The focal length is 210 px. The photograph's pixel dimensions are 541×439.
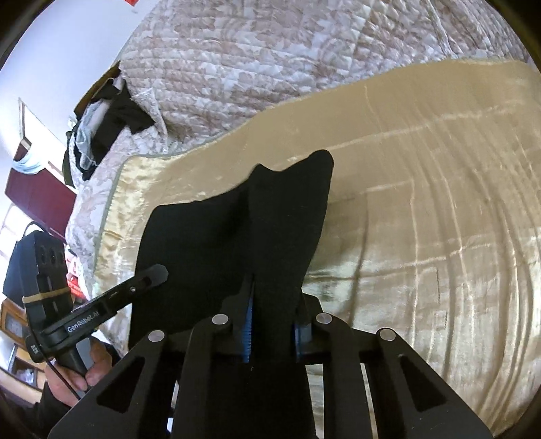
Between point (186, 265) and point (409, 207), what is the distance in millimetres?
190

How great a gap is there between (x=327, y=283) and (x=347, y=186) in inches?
3.54

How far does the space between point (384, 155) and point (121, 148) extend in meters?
0.64

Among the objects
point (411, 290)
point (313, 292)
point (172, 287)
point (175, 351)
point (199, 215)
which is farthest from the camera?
point (199, 215)

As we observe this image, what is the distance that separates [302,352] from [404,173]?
0.16 meters

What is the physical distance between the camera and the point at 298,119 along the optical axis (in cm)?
29.4

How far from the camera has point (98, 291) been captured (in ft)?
1.11

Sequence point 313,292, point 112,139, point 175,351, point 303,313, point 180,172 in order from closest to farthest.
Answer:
point 175,351, point 303,313, point 313,292, point 180,172, point 112,139

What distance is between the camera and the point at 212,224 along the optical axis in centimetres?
18.4

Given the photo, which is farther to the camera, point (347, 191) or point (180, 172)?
point (180, 172)

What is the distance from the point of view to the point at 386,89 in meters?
0.22

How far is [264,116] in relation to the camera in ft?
1.19

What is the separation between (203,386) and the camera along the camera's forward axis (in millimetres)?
43

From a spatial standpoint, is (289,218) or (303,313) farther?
(289,218)

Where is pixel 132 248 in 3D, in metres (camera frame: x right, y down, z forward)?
(-0.286, 0.059, 0.363)

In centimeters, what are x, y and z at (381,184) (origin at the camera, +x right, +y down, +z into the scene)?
(9.5, -3.1, 16.0)

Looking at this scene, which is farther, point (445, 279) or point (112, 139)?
point (112, 139)

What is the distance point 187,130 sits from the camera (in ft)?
1.85

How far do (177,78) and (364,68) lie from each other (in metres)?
0.48

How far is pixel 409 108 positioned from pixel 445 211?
149 millimetres

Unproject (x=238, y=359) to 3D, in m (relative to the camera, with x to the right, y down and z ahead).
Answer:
(-0.011, 0.050, 0.062)

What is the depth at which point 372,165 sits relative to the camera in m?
0.18

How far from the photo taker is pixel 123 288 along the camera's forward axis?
0.14m
